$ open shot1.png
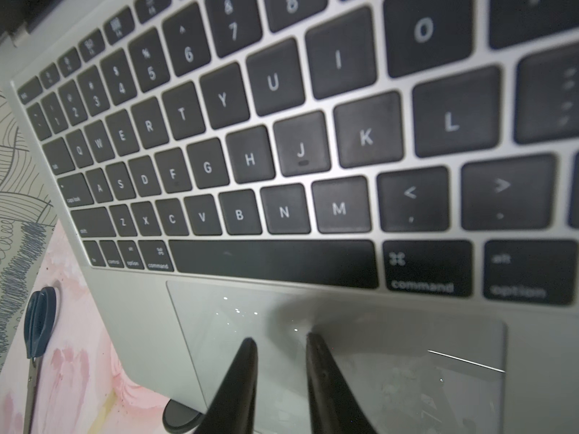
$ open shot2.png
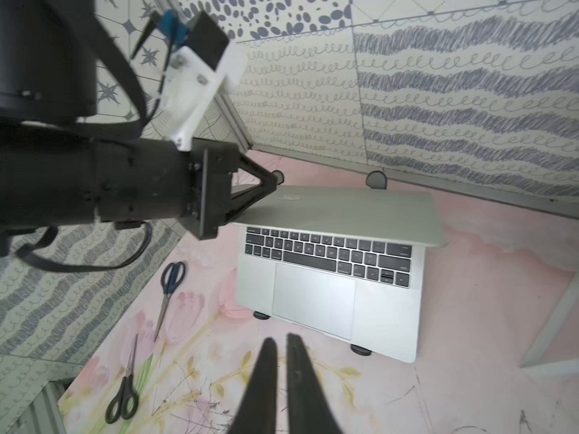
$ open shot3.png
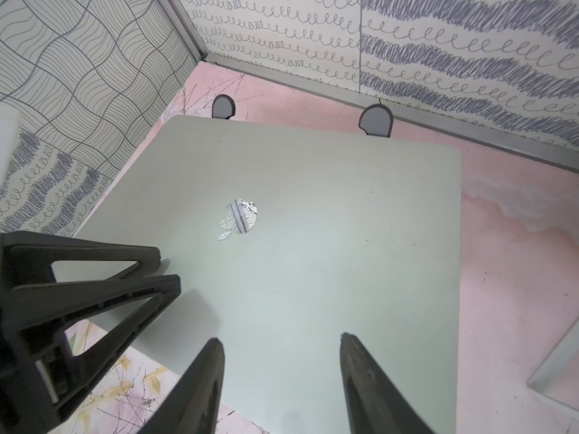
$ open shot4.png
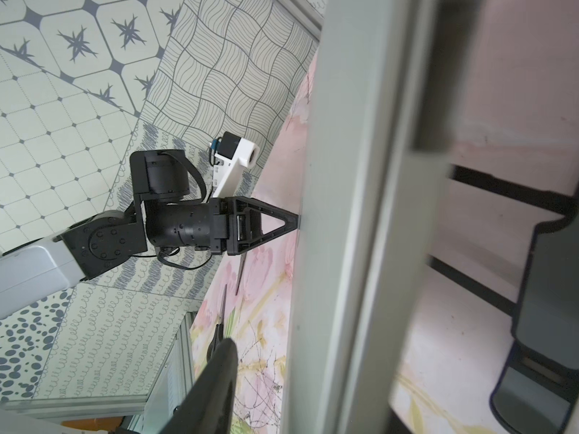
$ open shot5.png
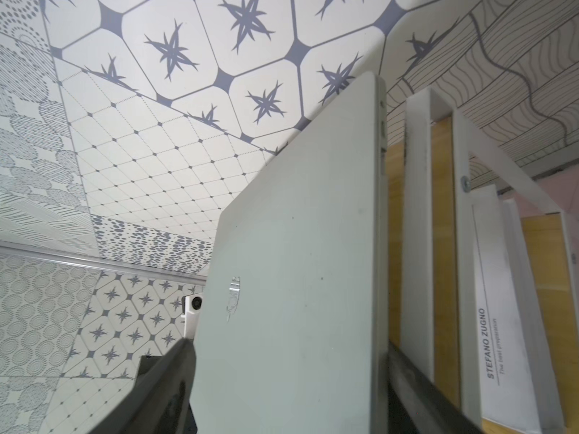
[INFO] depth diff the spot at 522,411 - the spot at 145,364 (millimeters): -243
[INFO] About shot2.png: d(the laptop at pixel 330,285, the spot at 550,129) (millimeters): 355
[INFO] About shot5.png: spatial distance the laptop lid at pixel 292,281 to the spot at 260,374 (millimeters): 60
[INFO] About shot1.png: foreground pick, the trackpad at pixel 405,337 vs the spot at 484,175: spot at 484,175
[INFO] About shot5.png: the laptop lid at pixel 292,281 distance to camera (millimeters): 147
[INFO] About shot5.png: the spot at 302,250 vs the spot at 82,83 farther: spot at 82,83
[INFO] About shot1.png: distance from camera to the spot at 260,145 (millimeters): 80
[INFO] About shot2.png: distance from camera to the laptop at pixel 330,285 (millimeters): 385
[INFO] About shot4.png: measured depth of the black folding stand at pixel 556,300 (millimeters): 131
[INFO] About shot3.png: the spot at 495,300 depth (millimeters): 269
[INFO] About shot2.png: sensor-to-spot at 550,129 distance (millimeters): 335
